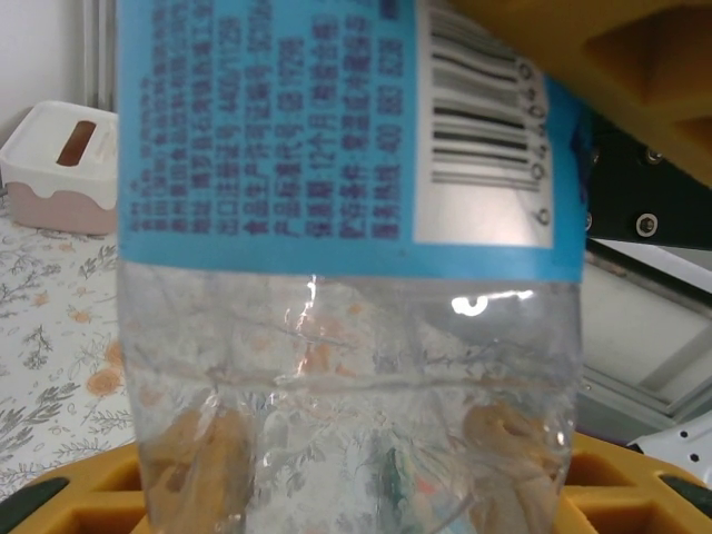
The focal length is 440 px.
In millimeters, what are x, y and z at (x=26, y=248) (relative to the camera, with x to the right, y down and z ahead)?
(-381, -22, 509)

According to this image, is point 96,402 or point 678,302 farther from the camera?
point 678,302

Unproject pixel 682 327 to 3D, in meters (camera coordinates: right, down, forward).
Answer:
(0.480, 0.088, 0.628)

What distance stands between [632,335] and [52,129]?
877 millimetres

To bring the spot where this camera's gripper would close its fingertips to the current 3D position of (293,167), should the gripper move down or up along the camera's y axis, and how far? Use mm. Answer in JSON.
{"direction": "up", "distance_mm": 47}

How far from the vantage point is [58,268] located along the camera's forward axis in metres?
0.503

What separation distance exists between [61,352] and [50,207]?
194mm

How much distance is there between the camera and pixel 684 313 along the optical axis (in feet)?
2.018

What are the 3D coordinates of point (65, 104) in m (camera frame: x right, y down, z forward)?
(-0.405, -0.231, 0.613)

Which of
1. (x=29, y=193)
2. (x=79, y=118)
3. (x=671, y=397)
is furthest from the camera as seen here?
(x=671, y=397)

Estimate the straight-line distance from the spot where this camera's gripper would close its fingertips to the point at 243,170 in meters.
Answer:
0.064

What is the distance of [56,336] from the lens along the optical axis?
0.439 metres

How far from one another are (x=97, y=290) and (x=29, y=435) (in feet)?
0.584

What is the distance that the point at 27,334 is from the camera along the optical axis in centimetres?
43.0

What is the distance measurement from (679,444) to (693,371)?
0.402m

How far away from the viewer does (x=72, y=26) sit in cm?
62.1

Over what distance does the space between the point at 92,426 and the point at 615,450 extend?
43.2 cm

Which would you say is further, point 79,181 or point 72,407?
point 79,181

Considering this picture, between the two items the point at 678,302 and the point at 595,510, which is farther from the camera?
the point at 678,302

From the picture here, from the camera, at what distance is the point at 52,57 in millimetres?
613

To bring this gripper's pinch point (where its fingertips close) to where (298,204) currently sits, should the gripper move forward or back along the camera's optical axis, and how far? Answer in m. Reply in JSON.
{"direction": "back", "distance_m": 0.041}

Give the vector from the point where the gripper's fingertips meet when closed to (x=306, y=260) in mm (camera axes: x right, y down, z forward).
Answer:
(-7, -36, -39)

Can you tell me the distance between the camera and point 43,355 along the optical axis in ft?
1.377

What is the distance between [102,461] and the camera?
7.0cm

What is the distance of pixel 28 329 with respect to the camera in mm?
434

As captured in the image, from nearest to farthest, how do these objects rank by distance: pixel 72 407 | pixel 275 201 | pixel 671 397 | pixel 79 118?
pixel 275 201 < pixel 72 407 < pixel 79 118 < pixel 671 397

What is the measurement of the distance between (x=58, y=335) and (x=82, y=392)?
7.5cm
